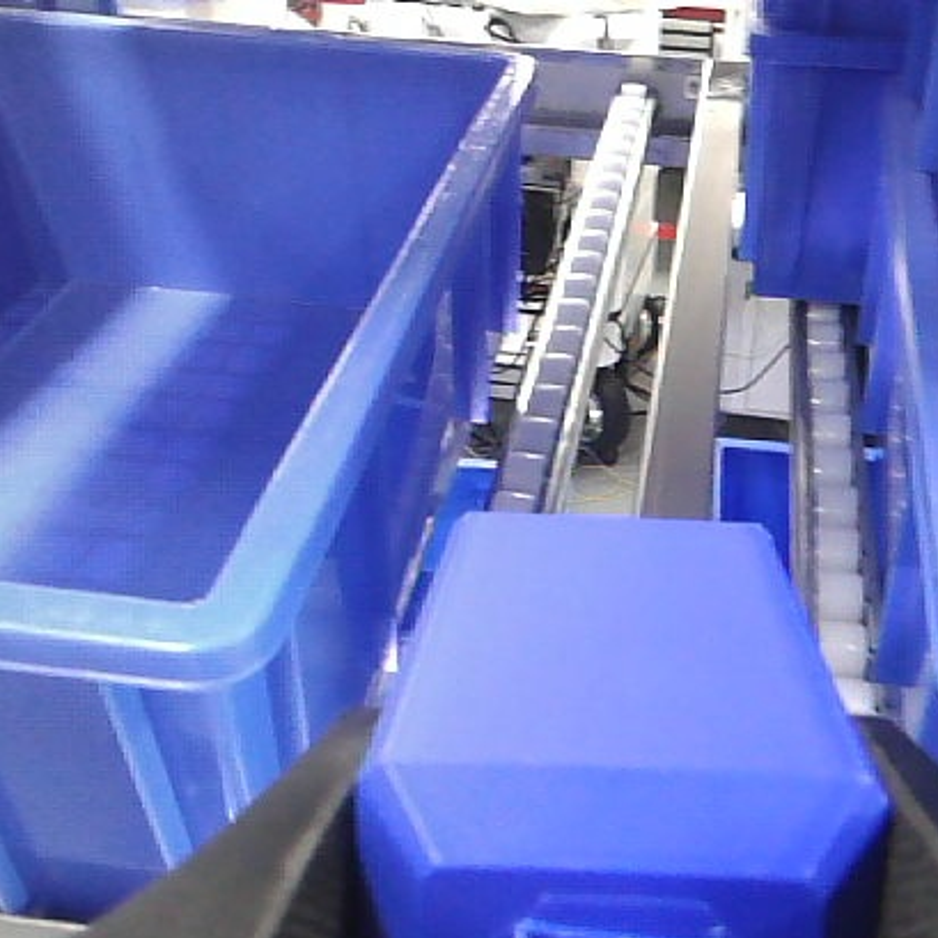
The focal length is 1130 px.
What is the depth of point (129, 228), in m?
0.734
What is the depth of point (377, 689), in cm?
46.5
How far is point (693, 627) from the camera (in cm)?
12.4
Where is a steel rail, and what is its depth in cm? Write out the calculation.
Location: (693, 299)
Edges: (669, 287), (730, 294)
Size in pixels = √((730 - 669)² + (294 - 287)²) = 61 px
Real size ≈ 4.2 cm
Distance = focal length × real size / size in pixels = 1130 × 4.2 / 61 = 77.8 cm
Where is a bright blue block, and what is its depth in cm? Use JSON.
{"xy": [618, 737], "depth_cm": 10.0}
